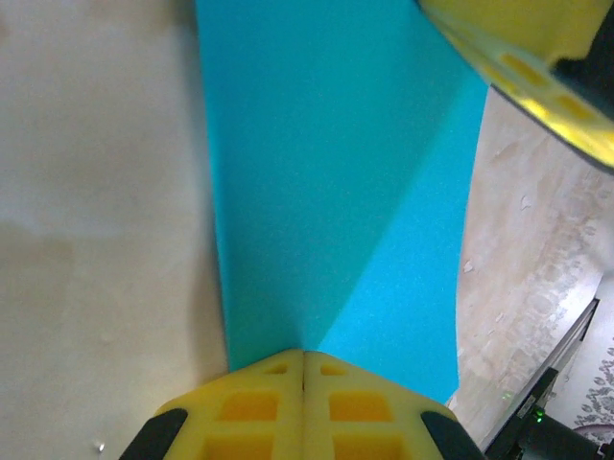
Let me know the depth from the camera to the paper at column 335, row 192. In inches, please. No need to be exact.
3 in
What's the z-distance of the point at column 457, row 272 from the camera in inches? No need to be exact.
5 in
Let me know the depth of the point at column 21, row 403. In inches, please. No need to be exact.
2 in
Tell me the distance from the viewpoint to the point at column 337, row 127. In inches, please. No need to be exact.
3 in
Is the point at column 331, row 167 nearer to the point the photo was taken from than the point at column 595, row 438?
Yes
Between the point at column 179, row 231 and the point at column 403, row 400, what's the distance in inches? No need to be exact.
2 in
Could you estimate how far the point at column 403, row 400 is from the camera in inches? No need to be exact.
3 in
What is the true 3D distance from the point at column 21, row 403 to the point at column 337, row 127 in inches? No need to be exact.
3 in
